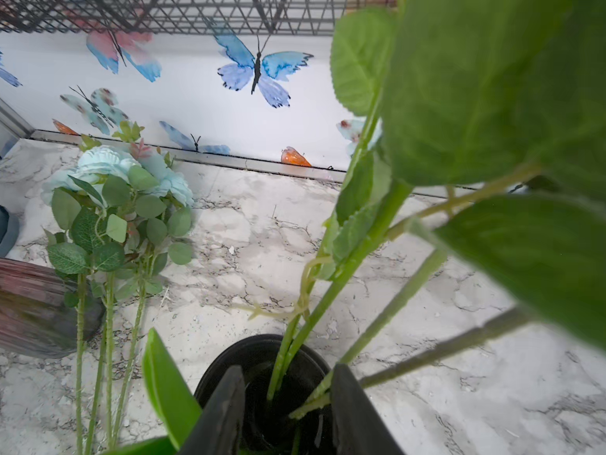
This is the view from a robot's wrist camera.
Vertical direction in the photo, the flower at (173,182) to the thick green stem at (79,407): down.
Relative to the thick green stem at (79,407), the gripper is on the right.
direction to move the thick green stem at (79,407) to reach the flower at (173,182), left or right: right
